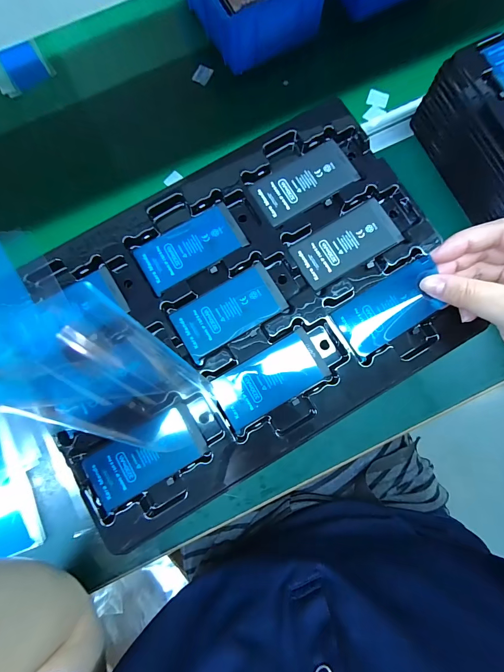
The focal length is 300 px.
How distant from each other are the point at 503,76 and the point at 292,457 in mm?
425

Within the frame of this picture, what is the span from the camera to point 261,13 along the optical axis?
343 mm

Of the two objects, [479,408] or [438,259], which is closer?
[438,259]

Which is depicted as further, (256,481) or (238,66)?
(238,66)

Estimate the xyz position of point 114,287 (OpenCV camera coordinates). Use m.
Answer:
(-0.110, -0.038, 0.245)

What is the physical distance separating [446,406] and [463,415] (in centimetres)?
20.1

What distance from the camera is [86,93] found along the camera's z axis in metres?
0.395

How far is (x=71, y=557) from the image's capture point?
0.297 m

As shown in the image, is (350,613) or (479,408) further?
(479,408)

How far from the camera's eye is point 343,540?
0.255 meters

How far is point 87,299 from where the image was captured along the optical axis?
0.245 m

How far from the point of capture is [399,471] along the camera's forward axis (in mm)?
370

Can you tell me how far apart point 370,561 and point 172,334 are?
0.755 feet

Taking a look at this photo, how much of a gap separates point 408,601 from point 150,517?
0.583 ft

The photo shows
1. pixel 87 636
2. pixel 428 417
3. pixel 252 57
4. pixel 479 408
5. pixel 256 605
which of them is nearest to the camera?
pixel 256 605

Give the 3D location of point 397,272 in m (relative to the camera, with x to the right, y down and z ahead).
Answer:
(0.116, -0.050, 0.241)

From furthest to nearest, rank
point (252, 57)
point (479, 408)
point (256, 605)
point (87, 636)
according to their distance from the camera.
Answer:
point (479, 408) → point (252, 57) → point (87, 636) → point (256, 605)

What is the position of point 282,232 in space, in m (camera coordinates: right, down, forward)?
(0.024, -0.081, 0.242)

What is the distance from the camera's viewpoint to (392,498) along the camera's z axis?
35.4 cm

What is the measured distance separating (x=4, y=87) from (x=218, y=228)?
37.8cm

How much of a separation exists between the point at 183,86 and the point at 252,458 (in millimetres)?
510

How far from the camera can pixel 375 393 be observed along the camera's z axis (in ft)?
0.726

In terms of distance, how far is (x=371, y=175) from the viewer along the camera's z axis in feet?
0.833
